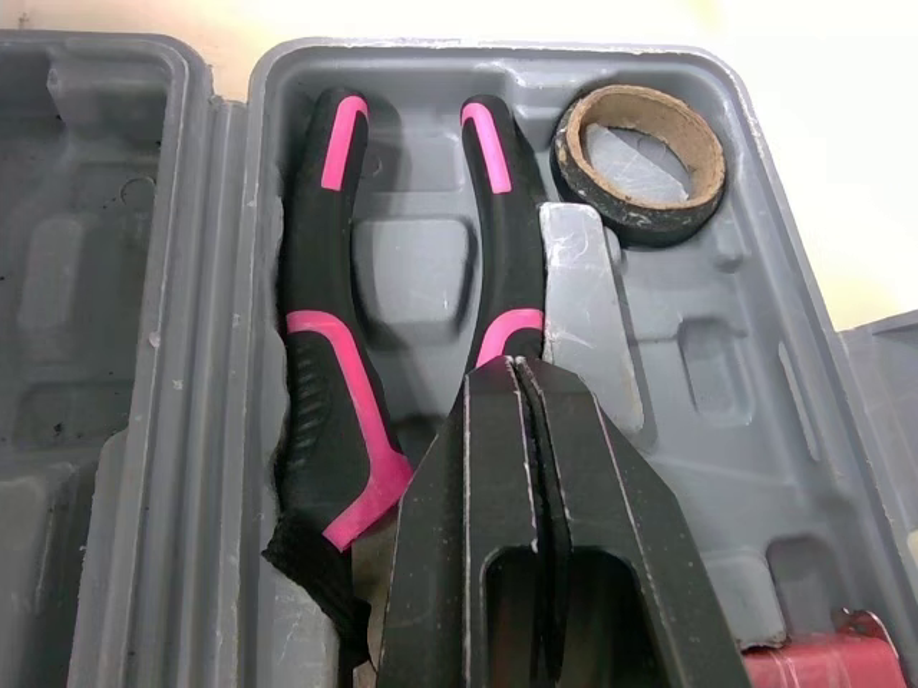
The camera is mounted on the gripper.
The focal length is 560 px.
- Moving the tape roll away from the photo's centre by pushing: which side is the pusher on, right or left?
= left
- Moving the tape roll away from the photo's centre by pushing: which side is the pusher on, left or right?
= left
